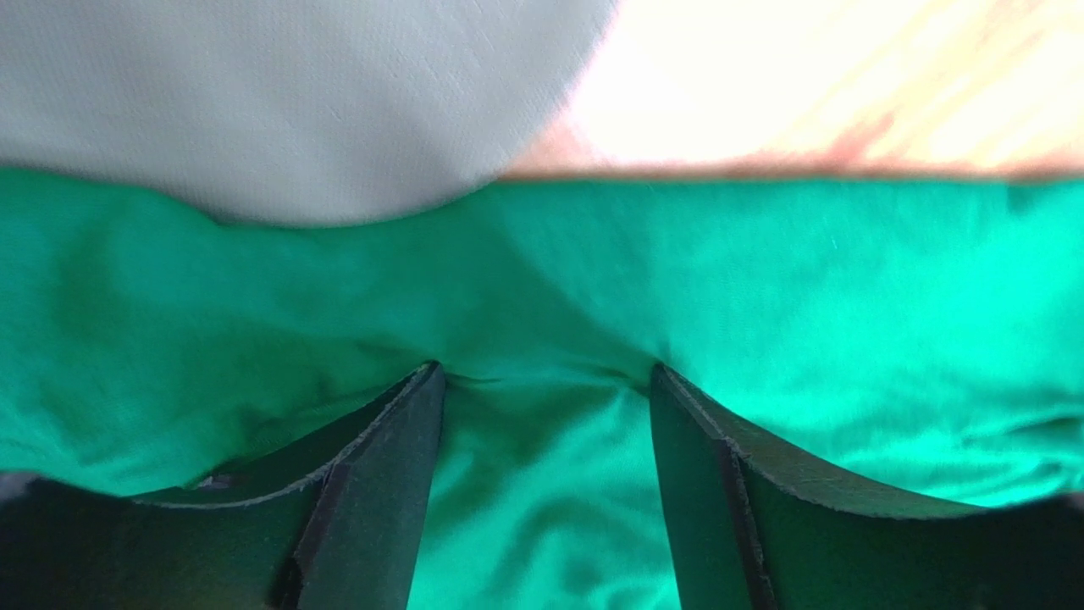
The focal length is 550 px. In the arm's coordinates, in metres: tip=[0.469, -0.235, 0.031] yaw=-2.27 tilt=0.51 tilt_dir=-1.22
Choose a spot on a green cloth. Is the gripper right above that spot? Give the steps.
Green cloth: at (864, 307)
Where the gripper would land: (541, 369)
Error right in the image ≈ 0.109 m
Error up in the image ≈ 0.005 m
Image right, in the arm's axes = (cos(yaw), sin(yaw)) = (cos(-2.27), sin(-2.27)) = (-0.644, -0.765)
Image up, in the arm's axes = (-sin(yaw), cos(yaw)) = (0.765, -0.644)
Move = error right × image right + error up × image up = 0.109 × (-0.644, -0.765) + 0.005 × (0.765, -0.644) = (-0.066, -0.087) m
Goal = tip + move = (0.469, -0.235) + (-0.066, -0.087) = (0.403, -0.322) m
Distance to move = √((-0.066)² + (-0.087)²) = 0.109 m
Lined up (within 0.02 m)? 0.109 ≥ 0.02, so no
